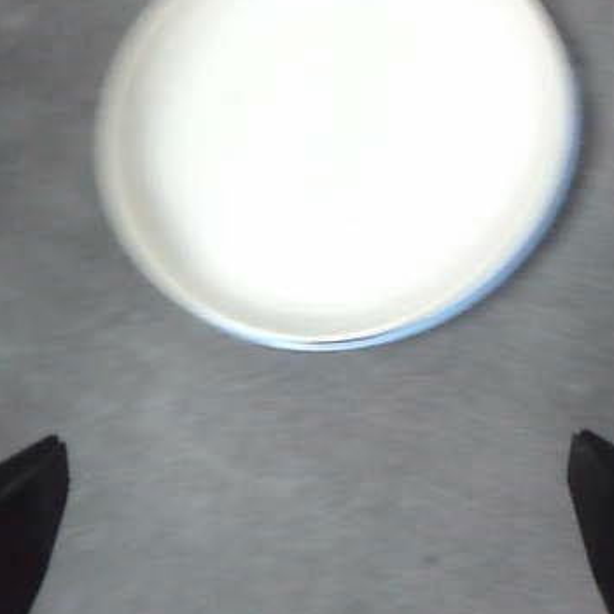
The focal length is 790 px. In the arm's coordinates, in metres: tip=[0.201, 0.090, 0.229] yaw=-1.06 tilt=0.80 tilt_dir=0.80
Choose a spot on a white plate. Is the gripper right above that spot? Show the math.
White plate: pixel (340, 123)
Where the gripper would land: (466, 541)
Offset right in the picture ≈ -0.045 m
Offset up in the picture ≈ 0.189 m
Picture right, in the arm's axes = (cos(yaw), sin(yaw)) = (cos(-1.06), sin(-1.06)) = (0.489, -0.872)
Picture up, in the arm's axes = (-sin(yaw), cos(yaw)) = (0.872, 0.489)
Move = offset right × picture right + offset up × picture up = -0.045 × (0.489, -0.872) + 0.189 × (0.872, 0.489) = (0.143, 0.132) m
New position = tip + move = (0.201, 0.090) + (0.143, 0.132) = (0.344, 0.222) m
Distance to move = √(0.143² + 0.132²) = 0.195 m
Lined up (within 0.02 m)? 0.195 ≥ 0.02, so no
